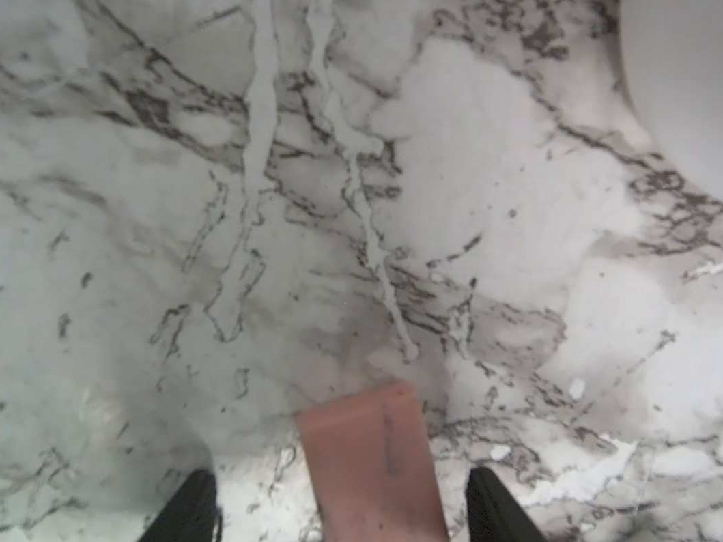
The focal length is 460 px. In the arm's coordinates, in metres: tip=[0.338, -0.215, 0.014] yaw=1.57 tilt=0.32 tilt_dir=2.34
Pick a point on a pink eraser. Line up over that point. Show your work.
Pink eraser: at (380, 506)
Spot straight below the gripper: (334, 488)
Gap right in the picture ≈ 0.007 m
Gap up in the picture ≈ 0.003 m
Picture right, in the arm's axes = (cos(yaw), sin(yaw)) = (cos(1.57), sin(1.57)) = (0.001, 1.000)
Picture up, in the arm's axes = (-sin(yaw), cos(yaw)) = (-1.000, 0.001)
Move = gap right · picture right + gap up · picture up = 0.007 · (0.001, 1.000) + 0.003 · (-1.000, 0.001) = (-0.003, 0.007) m
New position = tip + move = (0.338, -0.215) + (-0.003, 0.007) = (0.335, -0.208) m
Distance to move = √((-0.003)² + 0.007²) = 0.008 m
Lined up before moving (within 0.02 m)? 0.008 < 0.02, so yes
